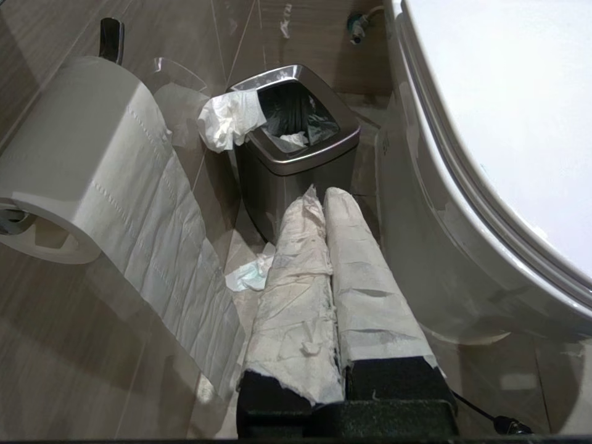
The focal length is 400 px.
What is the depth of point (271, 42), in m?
1.103
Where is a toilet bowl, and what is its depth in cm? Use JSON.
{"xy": [527, 153], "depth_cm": 40.7}
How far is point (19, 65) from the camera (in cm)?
26.4
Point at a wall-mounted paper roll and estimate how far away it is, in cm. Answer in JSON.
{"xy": [89, 171], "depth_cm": 20.6}
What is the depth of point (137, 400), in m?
0.507
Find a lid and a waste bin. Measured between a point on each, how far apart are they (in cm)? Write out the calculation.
Lid: at (303, 106), depth ~ 80.6 cm
Waste bin: at (283, 167), depth ~ 65.6 cm
Difference across the image ~ 14.9 cm
Depth difference = 80.6 - 65.6 = 15.0 cm
Straight-line distance = sqrt(difference across the image**2 + depth difference**2) = sqrt(14.9**2 + 15.0**2) = 21.1 cm
